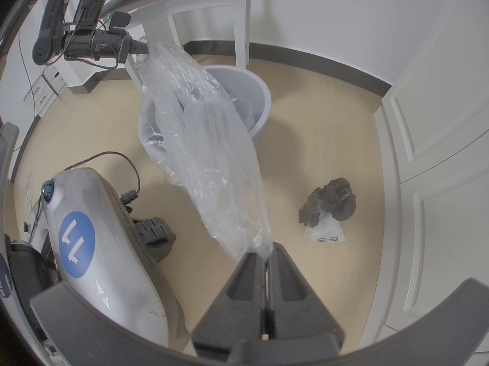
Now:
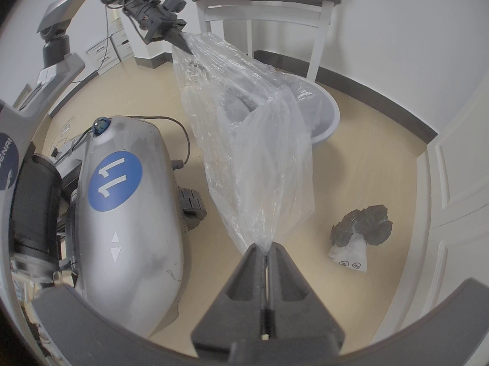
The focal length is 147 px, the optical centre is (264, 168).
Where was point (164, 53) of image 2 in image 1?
[96, 74]
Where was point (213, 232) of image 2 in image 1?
[189, 248]
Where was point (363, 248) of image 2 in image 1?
[336, 223]
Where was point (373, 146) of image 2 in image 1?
[326, 113]
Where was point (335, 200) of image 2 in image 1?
[298, 180]
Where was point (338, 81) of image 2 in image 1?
[278, 54]
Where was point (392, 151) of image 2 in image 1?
[347, 112]
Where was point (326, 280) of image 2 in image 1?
[310, 259]
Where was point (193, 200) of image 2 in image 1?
[156, 229]
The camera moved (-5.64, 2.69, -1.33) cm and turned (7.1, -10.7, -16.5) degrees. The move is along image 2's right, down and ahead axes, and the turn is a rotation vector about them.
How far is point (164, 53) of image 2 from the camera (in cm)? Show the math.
Same point in image 1: (96, 74)
Lens distortion: too large to triangulate
Depth by eye ≈ 90.2 cm
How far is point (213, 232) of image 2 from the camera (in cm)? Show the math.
Same point in image 1: (189, 248)
Lens distortion: too large to triangulate
Depth by eye ≈ 35.5 cm
